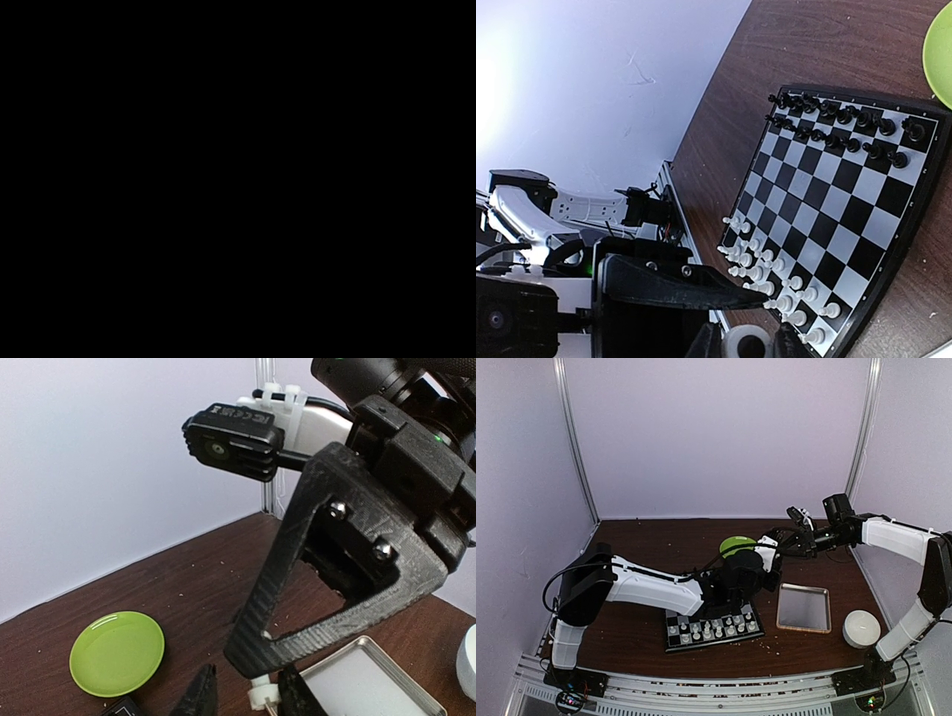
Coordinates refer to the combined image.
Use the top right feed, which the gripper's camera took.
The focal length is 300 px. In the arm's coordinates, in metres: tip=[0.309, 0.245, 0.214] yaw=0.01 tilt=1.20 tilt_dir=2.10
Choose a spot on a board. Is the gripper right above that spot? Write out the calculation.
Board: at (849, 197)
Going straight down, the gripper lands at: (934, 310)
Error right in the picture ~ -0.059 m
Error up in the picture ~ 0.128 m
Picture right, in the arm's axes = (cos(yaw), sin(yaw)) = (cos(0.01), sin(0.01)) = (1.000, 0.010)
Picture up, in the arm's axes = (-sin(yaw), cos(yaw)) = (-0.010, 1.000)
Move = error right * picture right + error up * picture up = -0.059 * (1.000, 0.010) + 0.128 * (-0.010, 1.000) = (-0.060, 0.127) m
New position = tip + move = (0.309, 0.245) + (-0.060, 0.127) = (0.249, 0.372) m
Distance to move = sqrt((-0.060)**2 + 0.127**2) = 0.140 m
Lined up (within 0.02 m)? 0.140 >= 0.02, so no
